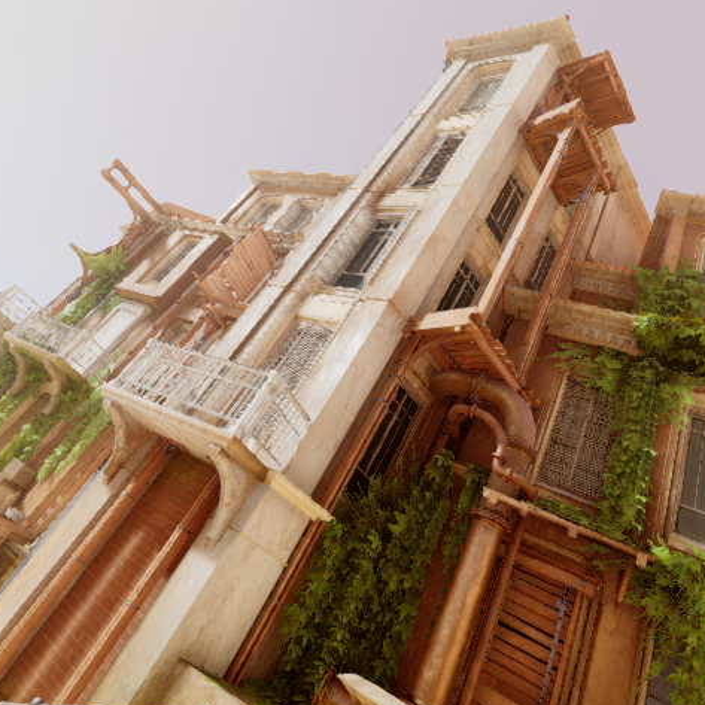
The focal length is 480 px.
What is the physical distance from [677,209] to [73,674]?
18.7 m

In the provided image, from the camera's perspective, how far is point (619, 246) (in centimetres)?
1710

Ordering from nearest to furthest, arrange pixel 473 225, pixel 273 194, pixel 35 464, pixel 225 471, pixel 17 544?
1. pixel 225 471
2. pixel 473 225
3. pixel 17 544
4. pixel 35 464
5. pixel 273 194

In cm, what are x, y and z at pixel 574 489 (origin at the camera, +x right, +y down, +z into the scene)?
(414, 253, 895)

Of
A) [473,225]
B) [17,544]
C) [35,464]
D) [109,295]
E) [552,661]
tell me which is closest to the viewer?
[552,661]

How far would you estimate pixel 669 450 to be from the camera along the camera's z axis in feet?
28.7

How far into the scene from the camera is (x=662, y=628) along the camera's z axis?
716 cm

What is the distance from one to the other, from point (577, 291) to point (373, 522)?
10.1 m

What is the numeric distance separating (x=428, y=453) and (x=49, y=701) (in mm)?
6867

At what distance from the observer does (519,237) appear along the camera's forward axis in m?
9.68

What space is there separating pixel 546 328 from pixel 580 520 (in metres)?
4.33

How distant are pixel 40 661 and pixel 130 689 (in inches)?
83.4

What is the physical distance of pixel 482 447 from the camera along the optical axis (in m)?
9.28

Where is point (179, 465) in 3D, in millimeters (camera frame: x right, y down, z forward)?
(-3043, 1974, 8581)

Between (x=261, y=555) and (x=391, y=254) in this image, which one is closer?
(x=261, y=555)

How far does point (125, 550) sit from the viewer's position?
7791mm

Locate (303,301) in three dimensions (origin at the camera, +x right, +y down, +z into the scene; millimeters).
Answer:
(-1074, -1145, 10488)

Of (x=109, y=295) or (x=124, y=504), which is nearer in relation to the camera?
(x=124, y=504)

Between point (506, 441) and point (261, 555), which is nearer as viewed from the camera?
point (261, 555)

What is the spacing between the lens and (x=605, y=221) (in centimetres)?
1622

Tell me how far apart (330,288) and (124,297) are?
12.5 m

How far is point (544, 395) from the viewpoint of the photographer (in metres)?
9.91

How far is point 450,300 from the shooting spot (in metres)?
11.3
